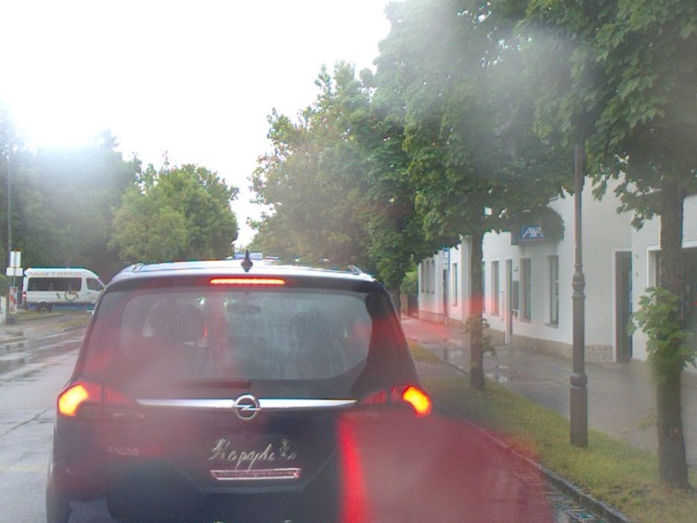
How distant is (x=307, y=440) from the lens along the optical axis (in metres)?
4.98

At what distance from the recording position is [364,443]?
503 centimetres

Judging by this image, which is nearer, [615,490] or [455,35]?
[615,490]

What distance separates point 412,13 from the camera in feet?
55.1

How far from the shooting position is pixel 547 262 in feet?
99.4

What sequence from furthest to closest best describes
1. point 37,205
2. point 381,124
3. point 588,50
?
point 37,205
point 381,124
point 588,50

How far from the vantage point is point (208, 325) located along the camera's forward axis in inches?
199

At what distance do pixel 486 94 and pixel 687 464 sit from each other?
268 inches

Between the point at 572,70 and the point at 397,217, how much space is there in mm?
21121

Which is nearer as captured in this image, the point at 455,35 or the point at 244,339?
the point at 244,339

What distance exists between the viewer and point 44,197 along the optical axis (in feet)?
192

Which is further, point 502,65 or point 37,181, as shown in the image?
point 37,181

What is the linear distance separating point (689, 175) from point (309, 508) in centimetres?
444

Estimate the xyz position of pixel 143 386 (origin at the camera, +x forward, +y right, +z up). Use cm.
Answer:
(494, -84, -49)

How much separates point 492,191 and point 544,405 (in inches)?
124

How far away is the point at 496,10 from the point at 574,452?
7.02 meters

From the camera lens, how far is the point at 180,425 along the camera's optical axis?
4.95 meters

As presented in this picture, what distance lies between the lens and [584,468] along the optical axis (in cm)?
969

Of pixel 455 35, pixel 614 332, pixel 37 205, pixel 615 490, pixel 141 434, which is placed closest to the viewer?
pixel 141 434

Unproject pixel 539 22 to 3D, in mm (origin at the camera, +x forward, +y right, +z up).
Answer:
(9153, 1413, 1685)

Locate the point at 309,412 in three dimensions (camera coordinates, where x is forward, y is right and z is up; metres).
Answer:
(5.00, -0.16, -0.59)

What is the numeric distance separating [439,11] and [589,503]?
8.56 meters

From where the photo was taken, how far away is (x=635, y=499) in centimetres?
832
